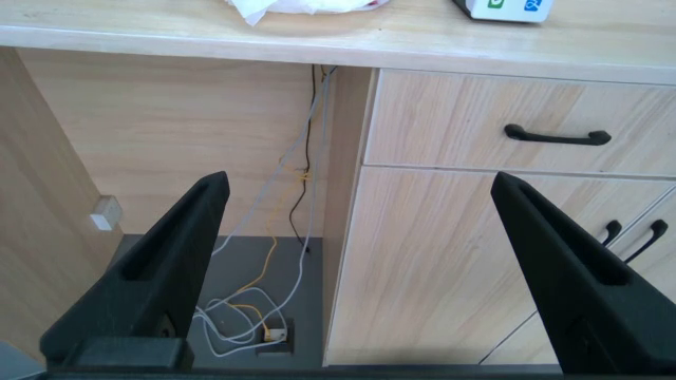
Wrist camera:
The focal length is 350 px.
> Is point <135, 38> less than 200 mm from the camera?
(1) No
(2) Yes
1
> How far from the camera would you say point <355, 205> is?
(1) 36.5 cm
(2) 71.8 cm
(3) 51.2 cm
3
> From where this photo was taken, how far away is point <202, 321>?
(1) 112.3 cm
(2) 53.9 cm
1
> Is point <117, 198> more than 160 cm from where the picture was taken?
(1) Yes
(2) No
2
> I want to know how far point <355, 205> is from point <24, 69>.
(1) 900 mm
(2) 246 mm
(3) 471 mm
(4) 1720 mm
1
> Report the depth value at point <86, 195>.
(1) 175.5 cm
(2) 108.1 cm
2
